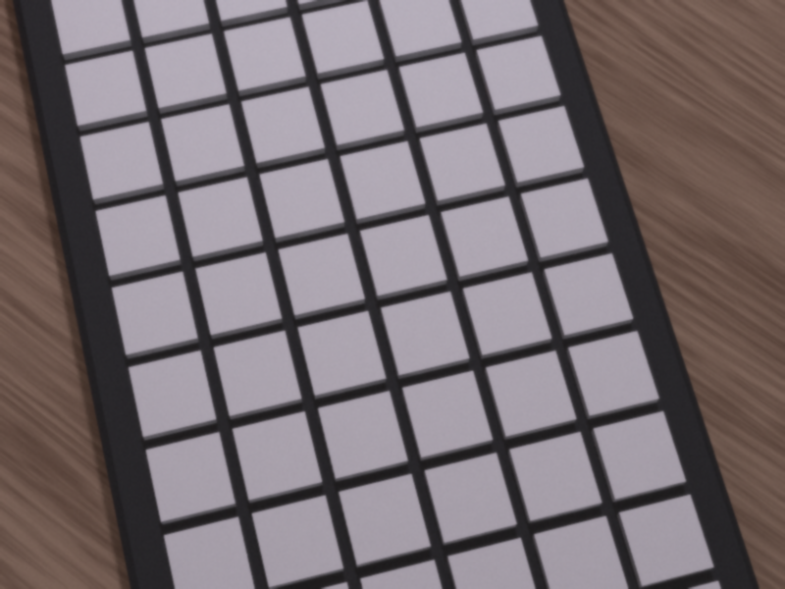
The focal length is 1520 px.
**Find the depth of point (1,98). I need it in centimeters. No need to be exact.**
37

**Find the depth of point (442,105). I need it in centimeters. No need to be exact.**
36

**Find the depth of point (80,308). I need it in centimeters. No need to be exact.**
34

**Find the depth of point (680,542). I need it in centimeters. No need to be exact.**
32

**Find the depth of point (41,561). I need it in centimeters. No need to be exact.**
34

